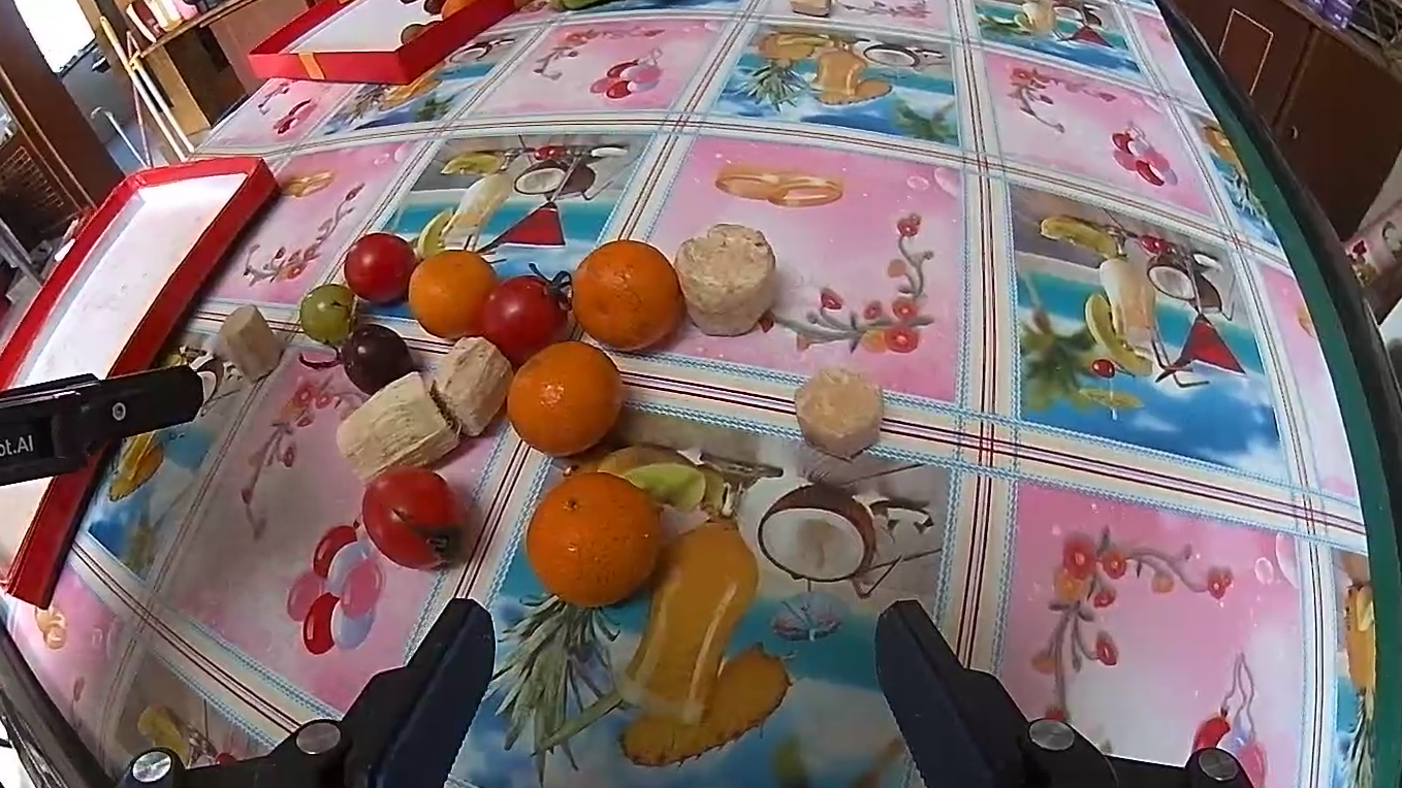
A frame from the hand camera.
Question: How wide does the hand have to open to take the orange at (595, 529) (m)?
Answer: 0.03 m

